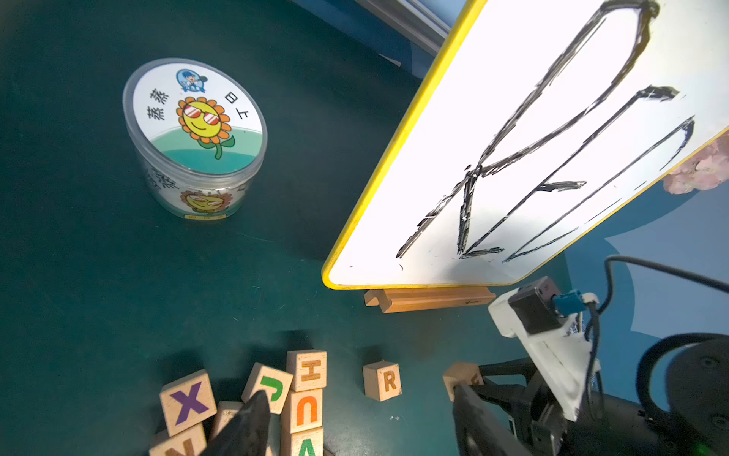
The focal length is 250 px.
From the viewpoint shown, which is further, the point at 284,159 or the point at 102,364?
the point at 284,159

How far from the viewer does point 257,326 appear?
0.786 feet

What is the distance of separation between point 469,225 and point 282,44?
313 millimetres

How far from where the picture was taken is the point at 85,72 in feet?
0.692

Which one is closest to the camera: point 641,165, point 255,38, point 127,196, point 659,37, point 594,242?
point 659,37

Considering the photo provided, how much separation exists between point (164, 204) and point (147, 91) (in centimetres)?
8.2

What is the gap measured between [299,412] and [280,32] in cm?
40.8

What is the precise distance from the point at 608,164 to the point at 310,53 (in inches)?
14.17

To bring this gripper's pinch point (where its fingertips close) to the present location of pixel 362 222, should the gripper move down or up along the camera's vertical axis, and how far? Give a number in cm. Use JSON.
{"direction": "up", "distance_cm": 6.7}

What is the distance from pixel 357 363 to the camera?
0.286 m

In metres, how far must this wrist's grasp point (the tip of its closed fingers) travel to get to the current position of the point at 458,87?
0.138

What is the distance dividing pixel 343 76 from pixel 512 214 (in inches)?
11.63

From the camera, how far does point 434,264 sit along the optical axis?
10.37 inches

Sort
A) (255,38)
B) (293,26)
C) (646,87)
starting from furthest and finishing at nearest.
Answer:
(293,26) > (255,38) > (646,87)

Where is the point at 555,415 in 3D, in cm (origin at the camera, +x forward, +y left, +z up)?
(20.3, -15.7, -12.5)

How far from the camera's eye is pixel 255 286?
0.807ft

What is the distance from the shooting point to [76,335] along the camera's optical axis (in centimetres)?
17.7

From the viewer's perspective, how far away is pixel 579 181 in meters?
0.234

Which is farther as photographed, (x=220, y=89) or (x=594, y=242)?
(x=594, y=242)

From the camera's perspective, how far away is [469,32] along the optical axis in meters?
0.110

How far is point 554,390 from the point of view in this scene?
0.612ft

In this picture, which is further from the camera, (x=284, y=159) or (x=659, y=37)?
(x=284, y=159)

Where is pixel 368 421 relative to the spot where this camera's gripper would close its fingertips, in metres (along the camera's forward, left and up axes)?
(0.184, -0.010, -0.127)

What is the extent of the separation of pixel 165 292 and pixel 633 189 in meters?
0.476

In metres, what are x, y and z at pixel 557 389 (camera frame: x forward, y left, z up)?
(0.186, -0.144, -0.096)

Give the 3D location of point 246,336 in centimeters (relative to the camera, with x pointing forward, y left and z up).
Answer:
(23.3, 10.3, -7.5)

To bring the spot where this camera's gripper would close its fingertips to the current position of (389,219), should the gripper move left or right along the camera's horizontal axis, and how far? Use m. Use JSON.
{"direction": "right", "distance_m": 0.022}
